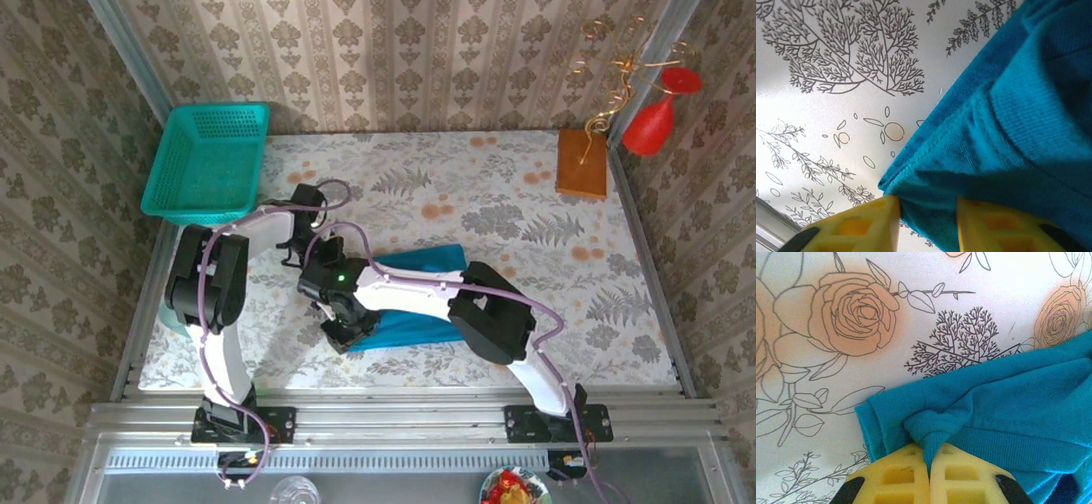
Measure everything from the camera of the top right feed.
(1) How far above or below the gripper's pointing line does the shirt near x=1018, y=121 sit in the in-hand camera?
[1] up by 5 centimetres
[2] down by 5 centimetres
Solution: [1] up by 5 centimetres
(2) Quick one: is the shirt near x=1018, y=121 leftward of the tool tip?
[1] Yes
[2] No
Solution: [2] No
